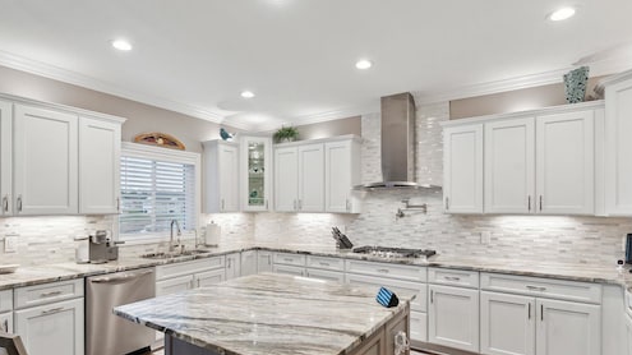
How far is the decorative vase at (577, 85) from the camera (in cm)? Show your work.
Edge pixels: (576, 67), (576, 103)
Real size ~ 31.9 cm
Size in the image = 103 - 67 = 36 px
Focal length ~ 350 px
Distance = focal length * real size / size in the image = 350 * 31.9 / 36 = 310.1 cm
